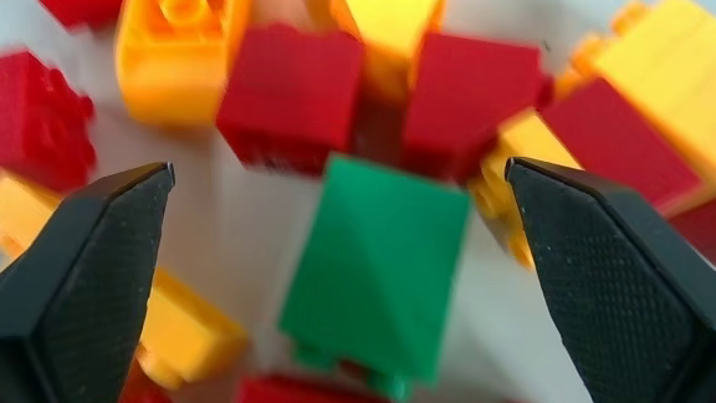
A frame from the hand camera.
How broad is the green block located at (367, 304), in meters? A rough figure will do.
about 0.03 m
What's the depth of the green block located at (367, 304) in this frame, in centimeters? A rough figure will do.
about 10 cm
